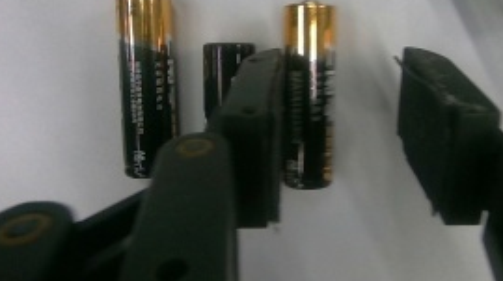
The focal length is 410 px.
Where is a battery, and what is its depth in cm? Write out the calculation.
Pixel: (144, 8)
Opposite edges: (120, 85), (175, 83)
Apparent size = √((175 - 120)² + (85 - 83)²) = 55 px
Real size ≈ 1.4 cm
Distance = focal length × real size / apparent size = 410 × 1.4 / 55 = 10.4 cm
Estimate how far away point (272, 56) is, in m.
0.097
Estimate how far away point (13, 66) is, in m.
0.118
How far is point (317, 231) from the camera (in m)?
0.121
